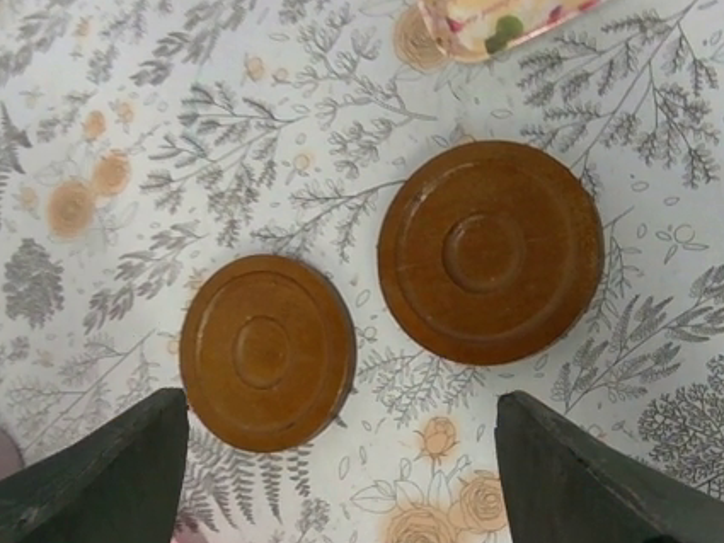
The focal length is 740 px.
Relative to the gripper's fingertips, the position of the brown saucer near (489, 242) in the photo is higher.
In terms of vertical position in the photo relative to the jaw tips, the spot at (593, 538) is further down.
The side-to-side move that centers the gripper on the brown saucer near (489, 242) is 7.1 cm to the right.
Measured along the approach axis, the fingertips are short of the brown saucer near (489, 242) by 17.4 cm.
